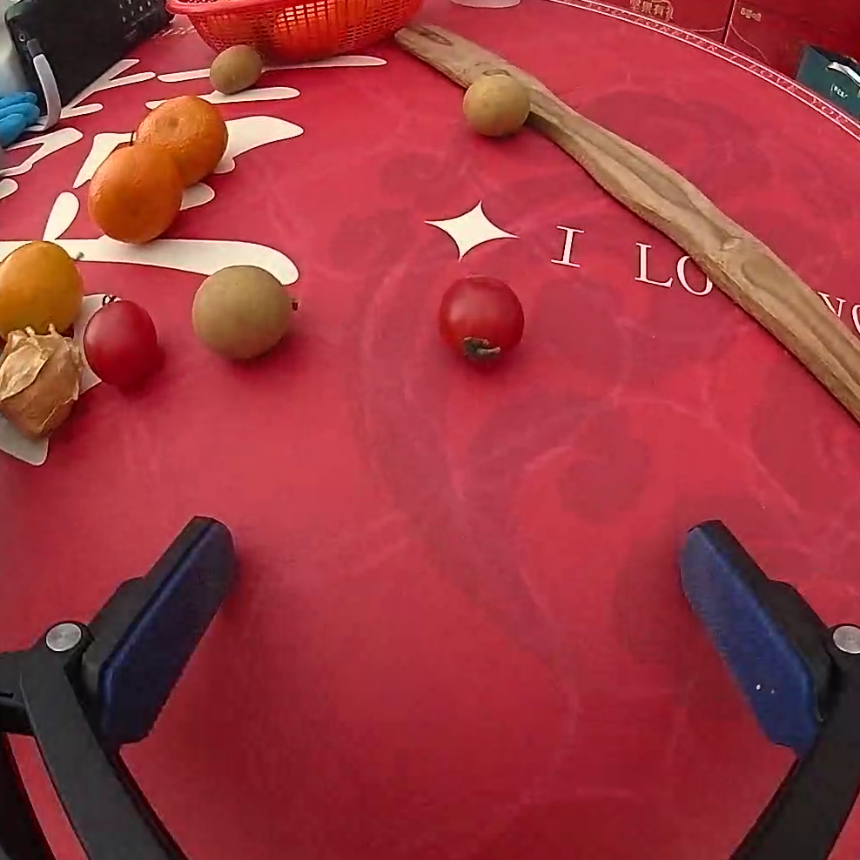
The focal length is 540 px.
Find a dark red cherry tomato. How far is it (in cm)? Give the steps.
Location: (481, 313)
Edges: (481, 276), (481, 361)
Apparent span = 361 − 276 = 85 px
Real span ≈ 2.2 cm
Depth = focal length × real span / apparent span = 540 × 2.2 / 85 = 14.0 cm
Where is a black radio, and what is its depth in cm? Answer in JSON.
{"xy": [75, 27], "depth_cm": 24.2}
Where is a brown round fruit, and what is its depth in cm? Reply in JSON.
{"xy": [244, 310], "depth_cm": 12.9}
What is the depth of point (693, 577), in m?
0.101
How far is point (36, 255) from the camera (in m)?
0.129
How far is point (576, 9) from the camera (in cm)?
32.3
